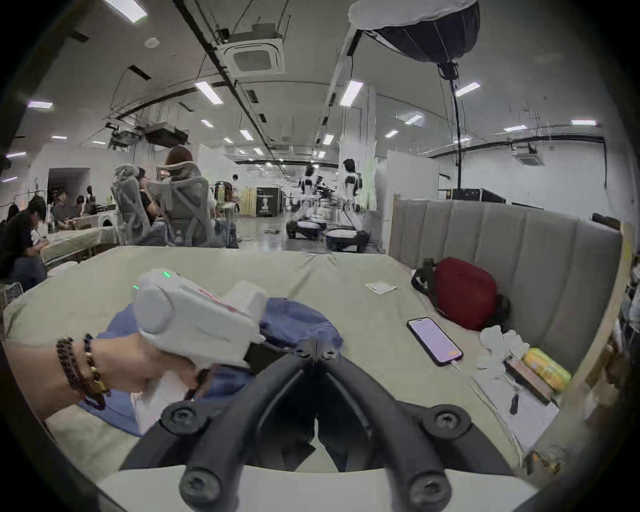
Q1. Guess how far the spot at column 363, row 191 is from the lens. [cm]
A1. 324.9 cm

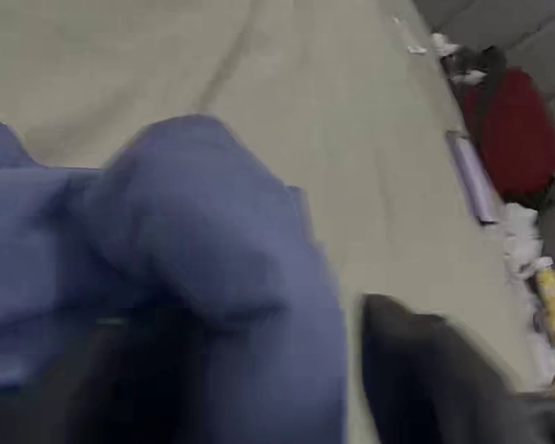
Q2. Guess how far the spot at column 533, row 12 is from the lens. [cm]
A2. 71.1 cm

